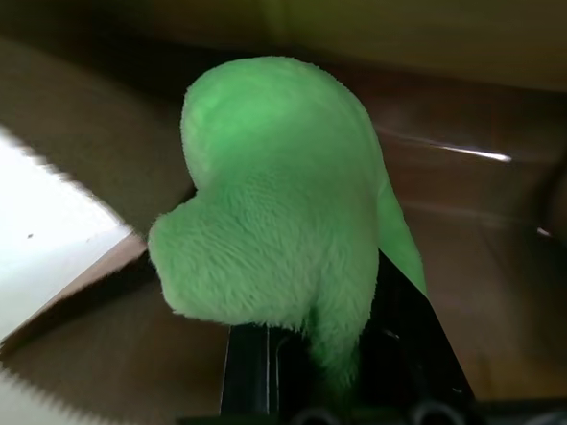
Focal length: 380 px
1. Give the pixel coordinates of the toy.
column 276, row 222
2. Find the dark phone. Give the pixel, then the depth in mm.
There isn't a dark phone in this view.
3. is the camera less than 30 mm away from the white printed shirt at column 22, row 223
I'd need a view that shows the white printed shirt, and this one doesn't.
